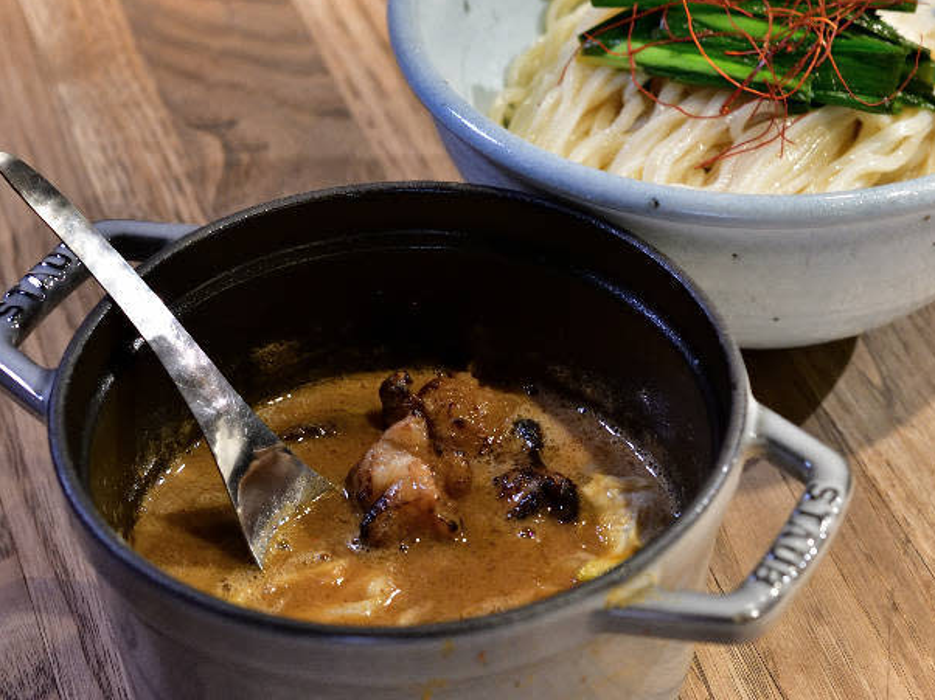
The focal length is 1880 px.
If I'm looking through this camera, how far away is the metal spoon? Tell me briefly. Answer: The estimated depth of the metal spoon from the camera is 0.38 m.
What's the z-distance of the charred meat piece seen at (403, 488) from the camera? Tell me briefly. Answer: The charred meat piece seen at (403, 488) lies at roughly 0.38 m from the camera.
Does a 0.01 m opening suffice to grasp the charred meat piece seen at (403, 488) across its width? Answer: No.
